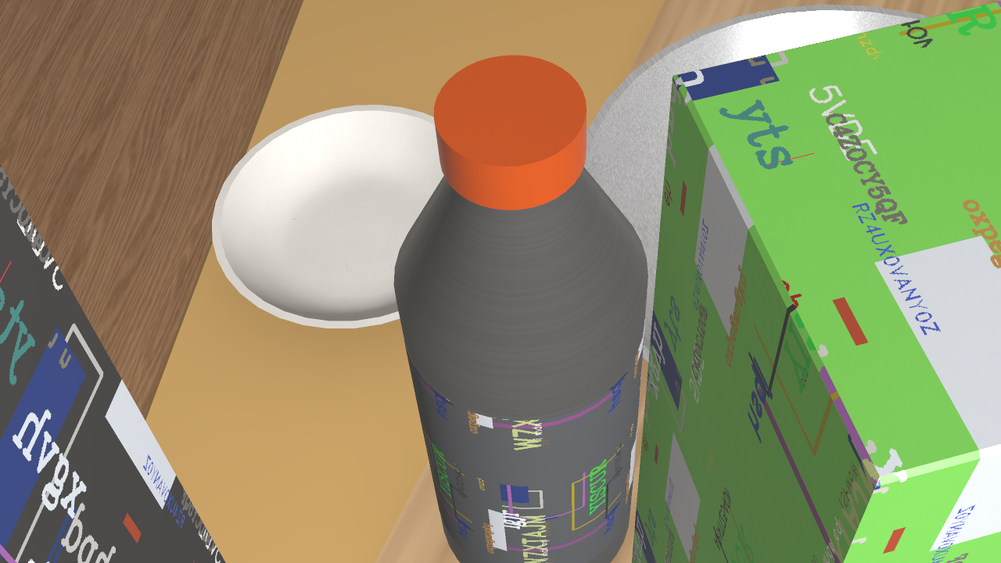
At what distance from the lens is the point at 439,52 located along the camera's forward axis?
20.14 inches

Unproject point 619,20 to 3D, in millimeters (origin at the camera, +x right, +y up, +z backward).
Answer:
(50, 108, -517)

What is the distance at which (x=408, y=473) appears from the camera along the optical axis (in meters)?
0.399

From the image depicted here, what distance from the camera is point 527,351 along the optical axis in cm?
26.6

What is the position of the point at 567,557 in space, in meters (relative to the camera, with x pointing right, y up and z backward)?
(0.019, -0.078, -0.350)

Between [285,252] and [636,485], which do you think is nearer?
[636,485]

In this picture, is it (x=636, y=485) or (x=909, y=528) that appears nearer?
(x=909, y=528)

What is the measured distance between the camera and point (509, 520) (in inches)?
12.91

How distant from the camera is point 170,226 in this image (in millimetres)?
1307

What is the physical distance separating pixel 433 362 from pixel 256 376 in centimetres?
16.0

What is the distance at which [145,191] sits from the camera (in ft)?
4.387

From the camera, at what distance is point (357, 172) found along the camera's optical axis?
46.9 centimetres

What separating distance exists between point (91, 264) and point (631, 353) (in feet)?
3.583

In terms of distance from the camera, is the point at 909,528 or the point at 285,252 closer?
the point at 909,528

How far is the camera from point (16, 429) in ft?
0.503

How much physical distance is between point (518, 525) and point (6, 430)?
0.642ft

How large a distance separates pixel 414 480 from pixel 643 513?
4.15 inches
